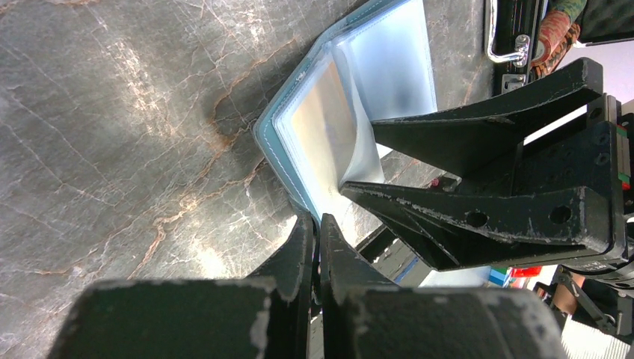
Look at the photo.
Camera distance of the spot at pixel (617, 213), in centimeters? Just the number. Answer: 11.7
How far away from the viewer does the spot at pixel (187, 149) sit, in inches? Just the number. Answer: 5.7
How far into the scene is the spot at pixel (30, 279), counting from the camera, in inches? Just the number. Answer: 4.6
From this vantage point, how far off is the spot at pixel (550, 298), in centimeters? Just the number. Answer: 138.3
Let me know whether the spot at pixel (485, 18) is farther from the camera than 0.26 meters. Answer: yes
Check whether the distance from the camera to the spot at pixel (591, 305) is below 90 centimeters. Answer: no
